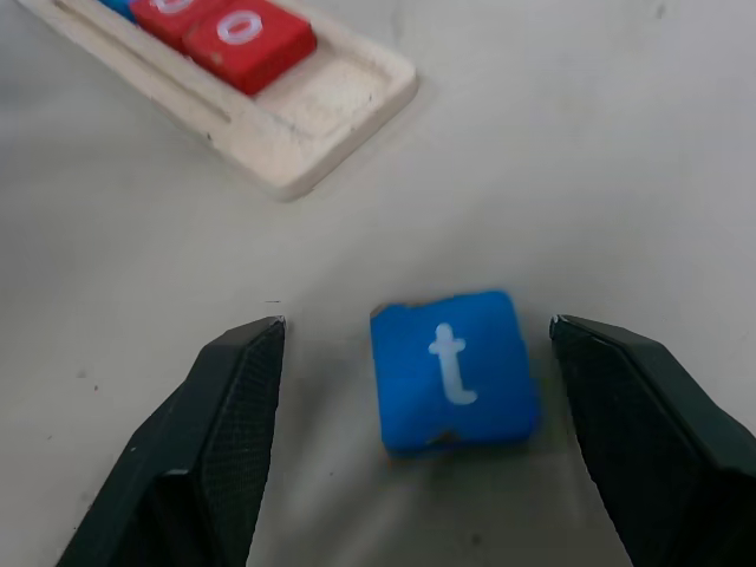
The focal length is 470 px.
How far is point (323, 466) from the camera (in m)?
0.09
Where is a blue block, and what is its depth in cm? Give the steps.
Pixel: (455, 384)
Opposite edges: (377, 380), (527, 363)
Span in pixels = sqrt((527 - 377)^2 + (380 - 363)^2) = 151 px
Real span: about 3.1 cm
Depth = focal length * real span / span in pixels = 470 * 3.1 / 151 = 9.6 cm
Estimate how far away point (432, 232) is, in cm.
11.9
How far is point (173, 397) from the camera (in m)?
0.07
